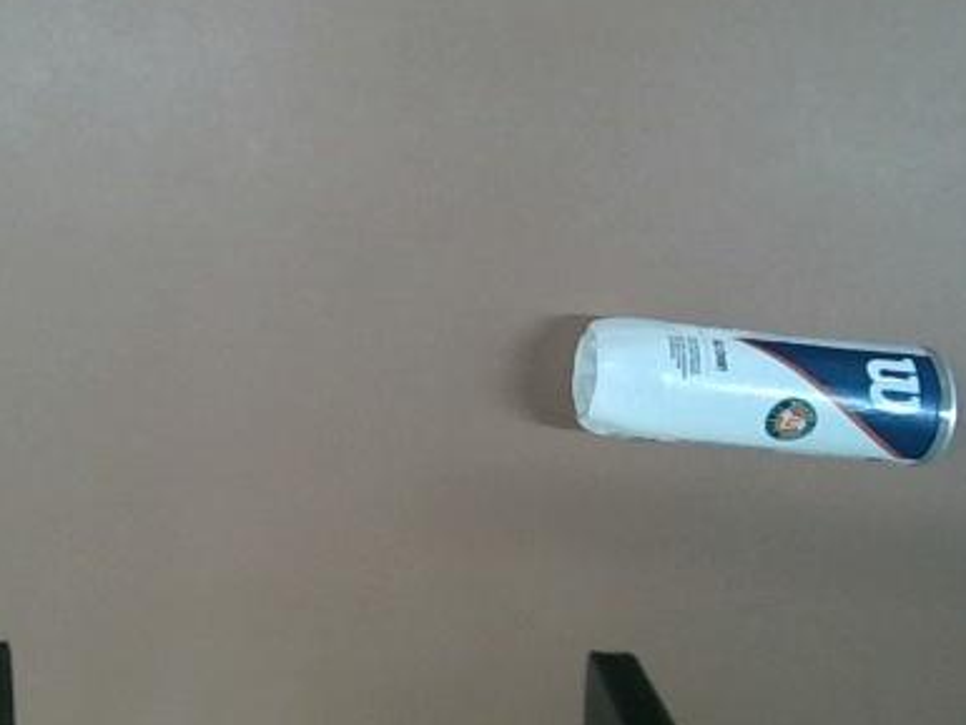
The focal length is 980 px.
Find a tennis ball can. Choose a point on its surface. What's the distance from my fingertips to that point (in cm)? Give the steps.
Where the fingertips would meet: pixel (300, 707), depth ≈ 16.4 cm
Tennis ball can: pixel (764, 390), depth ≈ 57.3 cm
Forward = object depth - fingertip depth = 57.3 - 16.4 = 40.9 cm
Right of the fingertips ≈ 24.8 cm
Down from the fingertips ≈ -3.2 cm
Straight-line distance = √(forward² + right² + down²) = √(40.9² + 24.8² + (-3.2)²) = 47.9 cm
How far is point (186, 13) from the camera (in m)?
0.610
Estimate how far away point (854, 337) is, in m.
0.641
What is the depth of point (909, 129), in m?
0.620
